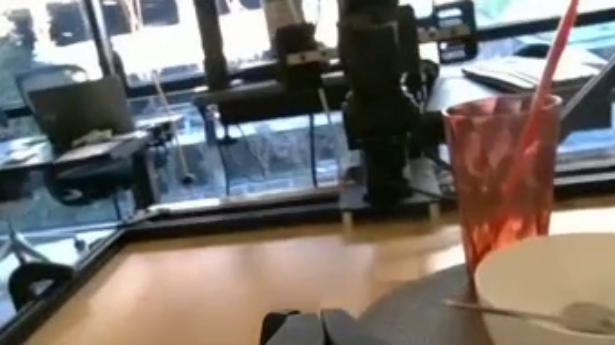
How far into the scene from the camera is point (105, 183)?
279.2 centimetres

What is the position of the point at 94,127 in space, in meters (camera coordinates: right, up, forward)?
(-0.918, 0.194, 2.498)

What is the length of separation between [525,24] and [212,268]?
118.19 inches

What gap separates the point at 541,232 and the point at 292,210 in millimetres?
365

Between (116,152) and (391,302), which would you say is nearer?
(391,302)

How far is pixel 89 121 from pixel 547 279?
2352 millimetres

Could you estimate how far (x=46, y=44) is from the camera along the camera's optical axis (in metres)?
3.462

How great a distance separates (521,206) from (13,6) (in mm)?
3634

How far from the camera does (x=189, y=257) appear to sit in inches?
28.53

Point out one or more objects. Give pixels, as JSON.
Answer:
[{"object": "straw", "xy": [568, 24]}]

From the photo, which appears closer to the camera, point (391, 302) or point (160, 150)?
point (391, 302)

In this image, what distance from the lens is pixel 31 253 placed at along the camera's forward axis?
324.2 centimetres

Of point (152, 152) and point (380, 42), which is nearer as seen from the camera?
point (380, 42)

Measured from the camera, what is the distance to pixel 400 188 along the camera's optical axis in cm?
74.7

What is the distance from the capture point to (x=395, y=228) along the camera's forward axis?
0.721m

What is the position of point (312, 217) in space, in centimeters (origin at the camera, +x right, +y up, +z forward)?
(0.5, -6.2, 78.8)

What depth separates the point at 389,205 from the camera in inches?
29.37

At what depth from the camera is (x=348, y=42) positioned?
0.560 m
